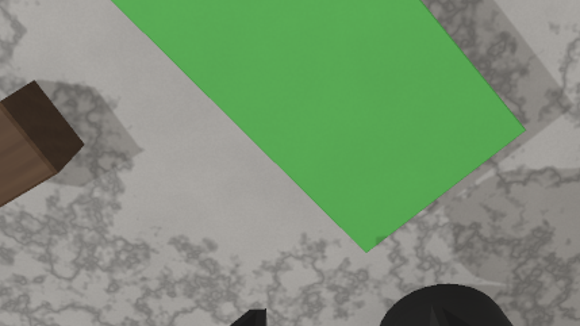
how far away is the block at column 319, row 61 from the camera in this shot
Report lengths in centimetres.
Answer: It's roughly 15.5 cm from the lens.
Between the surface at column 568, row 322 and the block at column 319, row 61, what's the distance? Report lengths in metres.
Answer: Best guess: 0.153 m.
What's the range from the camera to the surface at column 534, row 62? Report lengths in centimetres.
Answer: 19.0 cm.
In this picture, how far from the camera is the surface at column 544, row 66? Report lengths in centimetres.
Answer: 19.1 cm or so.
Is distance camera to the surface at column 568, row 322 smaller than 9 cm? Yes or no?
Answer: No.
